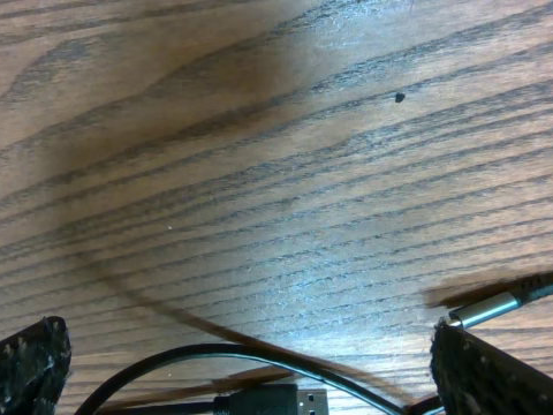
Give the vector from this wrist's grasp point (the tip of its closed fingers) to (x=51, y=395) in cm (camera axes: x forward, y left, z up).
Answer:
(-1.1, 4.7, -1.0)

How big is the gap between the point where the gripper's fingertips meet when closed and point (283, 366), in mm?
68

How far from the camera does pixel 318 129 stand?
120 millimetres

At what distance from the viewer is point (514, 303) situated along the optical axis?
14.2 cm

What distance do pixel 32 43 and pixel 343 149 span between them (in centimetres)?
10.1

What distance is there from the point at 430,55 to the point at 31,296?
0.544ft

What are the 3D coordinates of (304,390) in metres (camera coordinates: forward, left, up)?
(0.163, -0.012, -0.079)

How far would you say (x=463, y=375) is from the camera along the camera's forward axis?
0.084 m

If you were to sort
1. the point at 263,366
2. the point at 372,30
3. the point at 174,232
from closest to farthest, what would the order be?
the point at 372,30 → the point at 174,232 → the point at 263,366

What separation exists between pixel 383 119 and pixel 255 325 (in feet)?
0.298

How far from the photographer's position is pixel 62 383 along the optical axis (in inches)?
3.59

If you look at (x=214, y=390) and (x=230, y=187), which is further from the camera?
(x=214, y=390)

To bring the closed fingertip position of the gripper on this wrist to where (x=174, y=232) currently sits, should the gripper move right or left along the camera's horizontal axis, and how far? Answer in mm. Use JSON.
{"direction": "left", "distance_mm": 31}

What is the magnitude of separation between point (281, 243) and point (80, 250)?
75 millimetres

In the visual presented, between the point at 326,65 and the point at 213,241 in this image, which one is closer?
the point at 326,65

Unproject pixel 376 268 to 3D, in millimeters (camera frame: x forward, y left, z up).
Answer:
(140, -36, -22)

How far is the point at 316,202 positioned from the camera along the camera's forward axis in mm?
129

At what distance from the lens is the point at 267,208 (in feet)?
0.426

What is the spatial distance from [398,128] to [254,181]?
4.9 cm

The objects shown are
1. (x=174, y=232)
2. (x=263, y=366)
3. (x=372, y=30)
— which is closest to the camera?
(x=372, y=30)

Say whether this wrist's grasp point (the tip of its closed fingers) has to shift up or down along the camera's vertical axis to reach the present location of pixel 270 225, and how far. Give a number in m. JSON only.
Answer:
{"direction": "up", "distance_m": 0.028}

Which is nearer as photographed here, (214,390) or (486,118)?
(486,118)

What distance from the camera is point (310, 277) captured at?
0.462 feet

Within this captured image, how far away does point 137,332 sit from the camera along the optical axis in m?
0.150

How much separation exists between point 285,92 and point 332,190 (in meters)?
0.036

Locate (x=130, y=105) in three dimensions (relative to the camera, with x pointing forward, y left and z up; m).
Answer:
(0.115, 0.046, 0.032)

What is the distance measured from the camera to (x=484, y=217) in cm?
13.3
